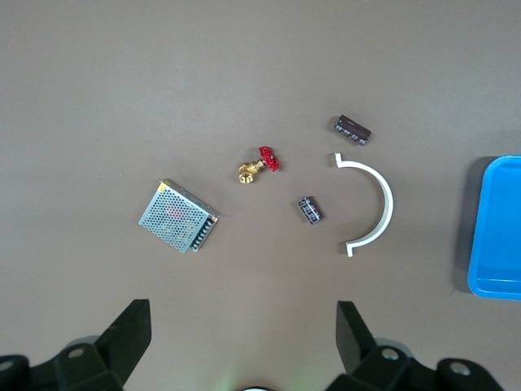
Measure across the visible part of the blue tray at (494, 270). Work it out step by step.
Actual size ≈ 25.3 cm
Edges: (494, 160), (494, 297)
Size in the image = 297 - 160 = 137 px
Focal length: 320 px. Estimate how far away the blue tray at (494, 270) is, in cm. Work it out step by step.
Depth = focal length · actual size / size in the image = 320 · 25.3 / 137 = 59.1 cm
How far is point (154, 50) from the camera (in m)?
0.584
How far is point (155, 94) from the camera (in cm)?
59.9
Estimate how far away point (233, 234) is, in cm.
63.7
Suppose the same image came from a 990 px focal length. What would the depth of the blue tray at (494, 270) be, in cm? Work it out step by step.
Depth = focal length · actual size / size in the image = 990 · 25.3 / 137 = 182.8 cm
